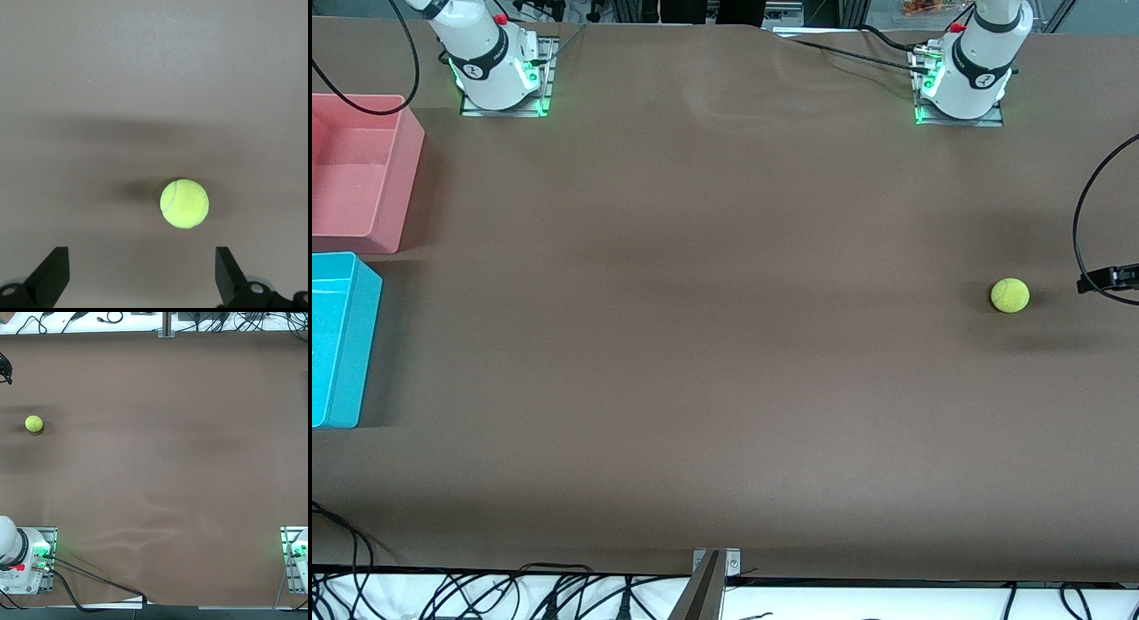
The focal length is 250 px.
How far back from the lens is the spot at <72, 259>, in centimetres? 39.3 cm
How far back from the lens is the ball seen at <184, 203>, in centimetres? 31.7 cm
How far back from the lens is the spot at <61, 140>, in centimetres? 34.4 cm
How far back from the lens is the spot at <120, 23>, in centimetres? 30.3 cm
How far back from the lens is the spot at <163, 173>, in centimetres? 35.8 cm
